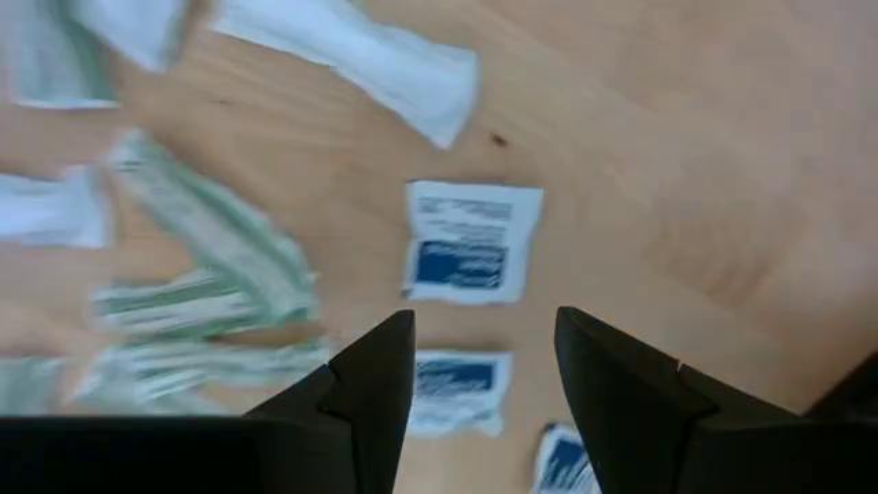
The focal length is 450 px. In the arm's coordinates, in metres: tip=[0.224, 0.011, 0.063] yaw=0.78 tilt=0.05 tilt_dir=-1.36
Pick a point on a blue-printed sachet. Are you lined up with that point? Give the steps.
Blue-printed sachet: at (471, 240)
Where the gripper would land: (472, 230)
Error right in the image ≈ 0.000 m
Error up in the image ≈ -0.004 m
Image right, in the arm's axes = (cos(yaw), sin(yaw)) = (cos(0.78), sin(0.78)) = (0.711, 0.703)
Image up, in the arm's axes = (-sin(yaw), cos(yaw)) = (-0.703, 0.711)
Move = error right × image right + error up × image up = 0.000 × (0.711, 0.703) + (-0.004) × (-0.703, 0.711) = (0.003, -0.003) m
New position = tip + move = (0.224, 0.011) + (0.003, -0.003) = (0.227, 0.008) m
Length of the move = √(0.003² + (-0.003)²) = 0.004 m
Lined up (within 0.02 m)? 0.004 < 0.02, so yes
